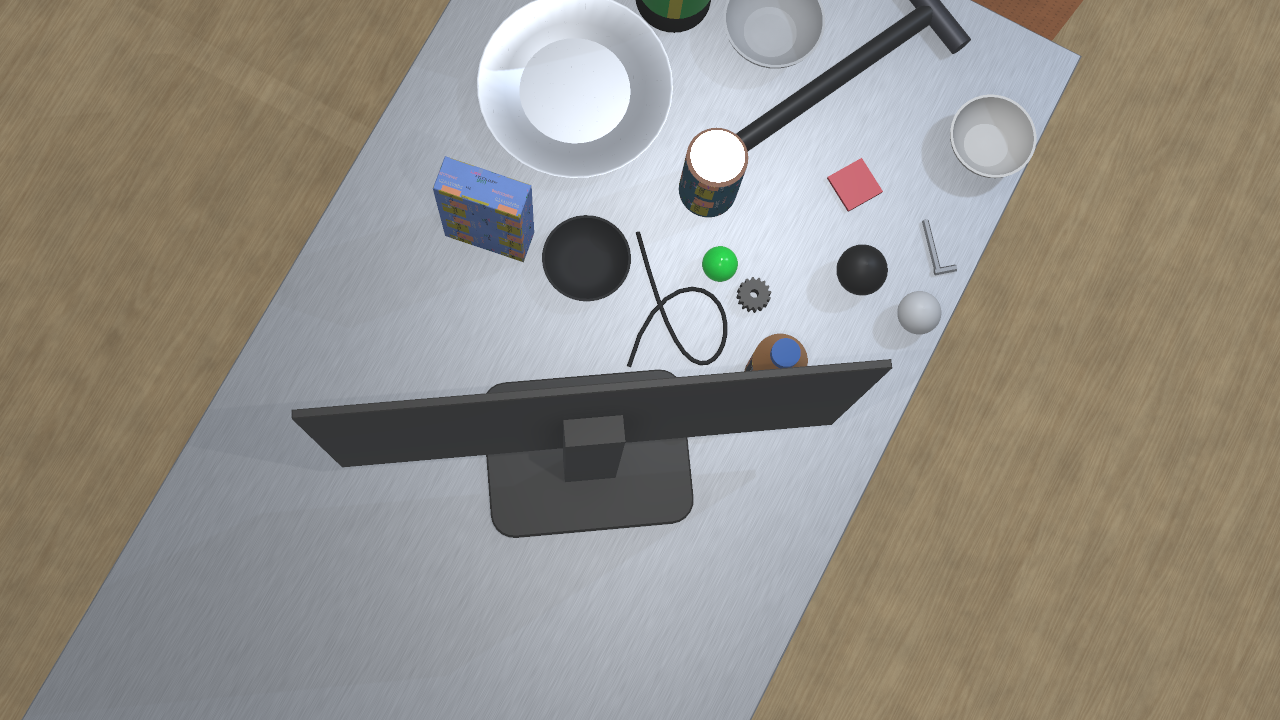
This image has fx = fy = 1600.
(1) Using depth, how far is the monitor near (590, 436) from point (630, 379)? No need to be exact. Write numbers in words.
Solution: Twenty-nine centimetres
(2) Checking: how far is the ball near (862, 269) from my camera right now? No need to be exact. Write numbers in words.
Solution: One hundred seventy-five centimetres
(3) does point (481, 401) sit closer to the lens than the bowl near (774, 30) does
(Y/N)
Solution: Y
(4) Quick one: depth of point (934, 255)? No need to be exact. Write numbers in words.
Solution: One hundred eighty centimetres
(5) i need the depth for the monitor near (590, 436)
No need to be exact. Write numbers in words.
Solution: One hundred forty-seven centimetres
